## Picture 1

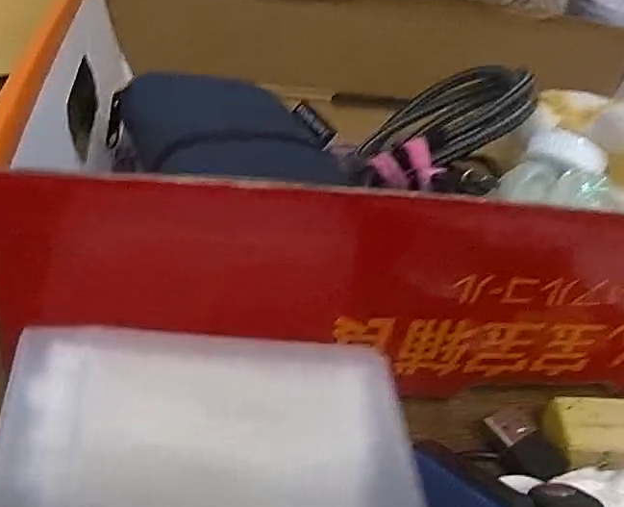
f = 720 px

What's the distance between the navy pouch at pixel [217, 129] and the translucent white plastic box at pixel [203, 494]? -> ~13.8 cm.
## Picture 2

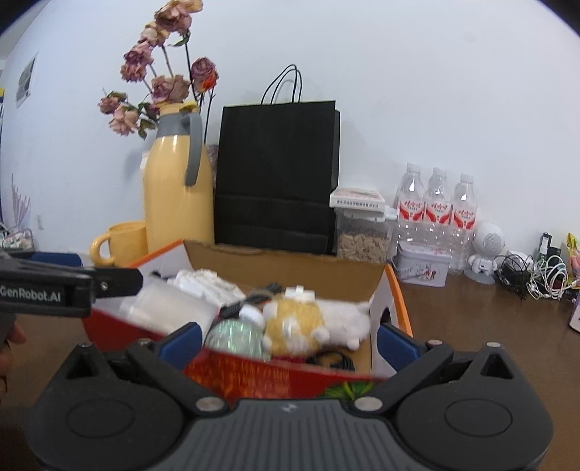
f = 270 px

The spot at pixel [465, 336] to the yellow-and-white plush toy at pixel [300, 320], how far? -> ~26.2 cm.
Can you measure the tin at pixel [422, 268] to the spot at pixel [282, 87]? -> ~51.1 cm.
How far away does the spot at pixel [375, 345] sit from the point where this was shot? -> ~27.6 cm.
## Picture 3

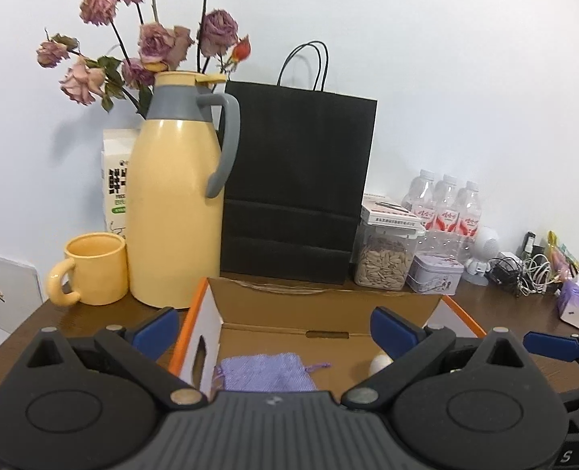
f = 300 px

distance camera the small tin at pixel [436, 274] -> ~52.6 cm.
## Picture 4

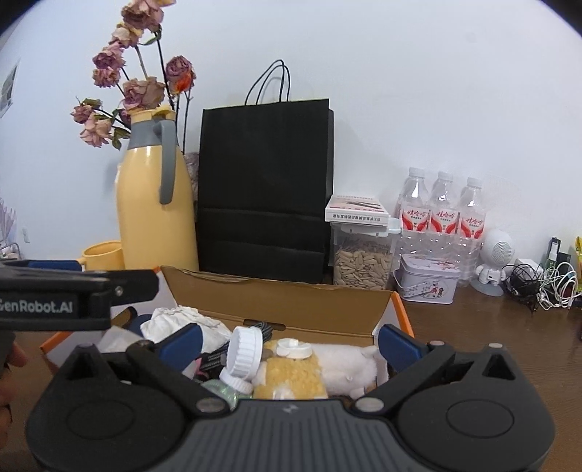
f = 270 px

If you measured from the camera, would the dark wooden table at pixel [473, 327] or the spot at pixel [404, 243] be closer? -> The dark wooden table at pixel [473, 327].
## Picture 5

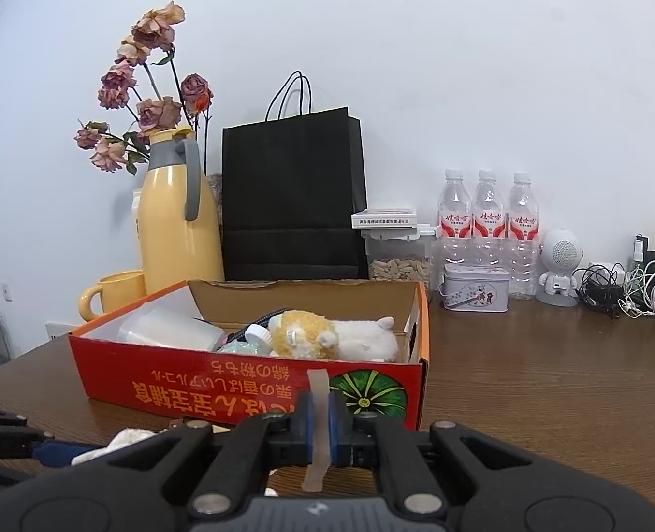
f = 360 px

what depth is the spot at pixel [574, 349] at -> ~36.1 cm.
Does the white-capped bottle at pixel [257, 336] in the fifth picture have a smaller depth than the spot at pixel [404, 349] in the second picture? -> No.
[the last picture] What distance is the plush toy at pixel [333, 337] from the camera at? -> ~27.0 cm.
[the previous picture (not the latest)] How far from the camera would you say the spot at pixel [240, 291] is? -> ~35.0 cm.
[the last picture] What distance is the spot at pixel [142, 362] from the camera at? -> ~25.7 cm.
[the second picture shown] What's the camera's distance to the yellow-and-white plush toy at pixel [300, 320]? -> ~22.0 cm.
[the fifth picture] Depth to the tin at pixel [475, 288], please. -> ~52.0 cm.
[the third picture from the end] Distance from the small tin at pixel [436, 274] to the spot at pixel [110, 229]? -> ~58.7 cm.
